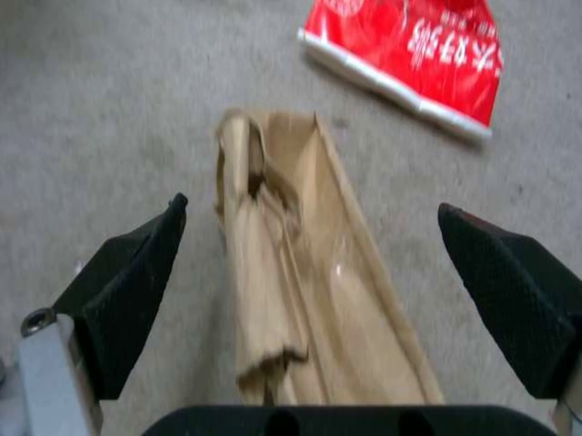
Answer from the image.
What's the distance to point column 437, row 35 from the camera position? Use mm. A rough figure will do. 233 millimetres
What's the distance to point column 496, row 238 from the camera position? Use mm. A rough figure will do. 91 millimetres
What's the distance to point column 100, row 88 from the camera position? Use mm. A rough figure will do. 212 millimetres
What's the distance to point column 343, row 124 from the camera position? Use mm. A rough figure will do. 235 millimetres
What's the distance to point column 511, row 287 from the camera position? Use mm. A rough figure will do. 84 millimetres
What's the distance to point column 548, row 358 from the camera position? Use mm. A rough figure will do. 73 millimetres
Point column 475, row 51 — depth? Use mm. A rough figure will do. 231 millimetres
